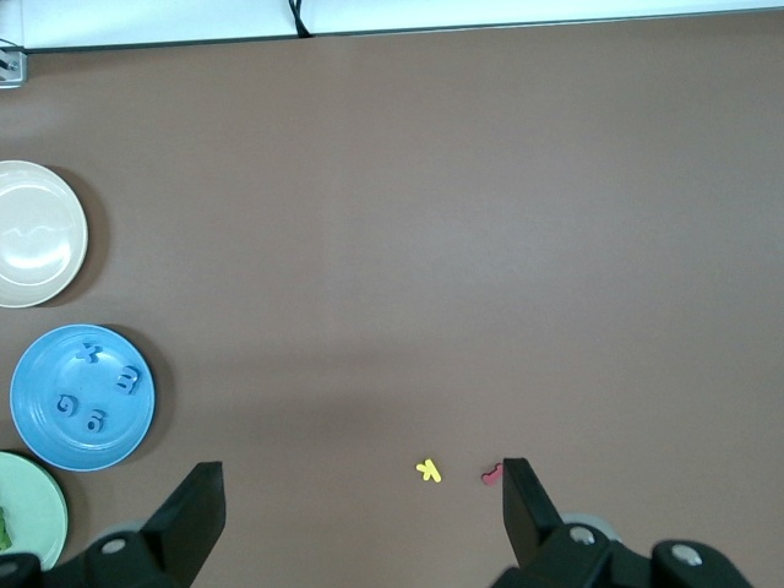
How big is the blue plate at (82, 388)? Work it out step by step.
True size ≈ 19.6 cm
Edges: (82, 325), (82, 471)
Size in the image = 471 - 325 = 146 px
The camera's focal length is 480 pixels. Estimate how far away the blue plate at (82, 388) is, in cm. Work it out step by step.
Depth = focal length * true size / size in the image = 480 * 19.6 / 146 = 64.4 cm
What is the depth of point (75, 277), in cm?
65.5
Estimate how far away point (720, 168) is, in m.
0.615
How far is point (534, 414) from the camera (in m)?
0.630
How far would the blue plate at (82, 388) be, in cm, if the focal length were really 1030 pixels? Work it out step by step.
Depth = focal length * true size / size in the image = 1030 * 19.6 / 146 = 138.3 cm
